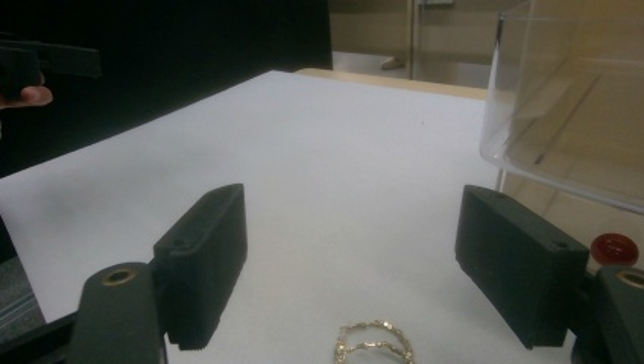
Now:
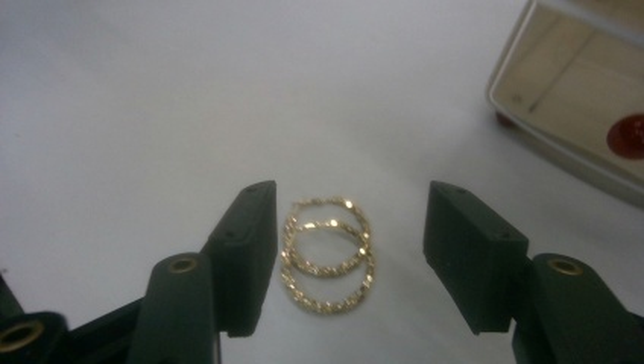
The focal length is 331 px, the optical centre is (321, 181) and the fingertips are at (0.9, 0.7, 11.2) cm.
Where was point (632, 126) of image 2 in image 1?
[606, 243]
